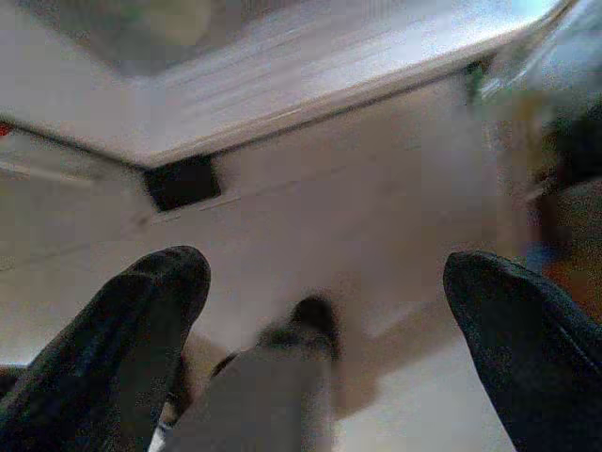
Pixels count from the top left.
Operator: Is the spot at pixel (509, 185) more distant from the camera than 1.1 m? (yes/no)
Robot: No
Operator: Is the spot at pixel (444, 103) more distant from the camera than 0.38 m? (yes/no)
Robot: Yes
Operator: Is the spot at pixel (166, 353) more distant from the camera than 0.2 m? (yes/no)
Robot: No
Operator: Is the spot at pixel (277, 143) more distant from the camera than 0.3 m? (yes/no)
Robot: Yes
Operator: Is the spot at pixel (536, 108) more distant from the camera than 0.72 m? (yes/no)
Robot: No
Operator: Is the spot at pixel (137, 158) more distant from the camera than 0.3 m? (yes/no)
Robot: Yes
